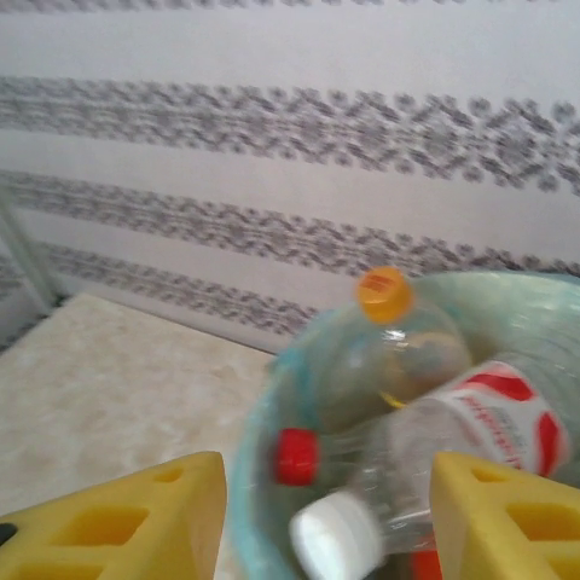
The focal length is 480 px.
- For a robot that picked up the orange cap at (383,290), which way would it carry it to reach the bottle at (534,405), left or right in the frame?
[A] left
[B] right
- B
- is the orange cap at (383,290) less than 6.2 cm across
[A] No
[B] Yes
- B
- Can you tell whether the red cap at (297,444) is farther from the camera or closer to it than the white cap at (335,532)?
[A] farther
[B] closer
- A
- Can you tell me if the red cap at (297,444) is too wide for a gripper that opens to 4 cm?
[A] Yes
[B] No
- B
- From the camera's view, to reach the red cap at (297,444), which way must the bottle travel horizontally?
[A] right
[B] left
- B
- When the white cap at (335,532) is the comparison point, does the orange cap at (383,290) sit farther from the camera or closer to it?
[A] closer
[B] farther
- B
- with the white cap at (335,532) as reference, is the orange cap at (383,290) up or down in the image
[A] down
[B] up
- B
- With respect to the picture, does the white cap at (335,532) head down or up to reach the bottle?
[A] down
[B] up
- B
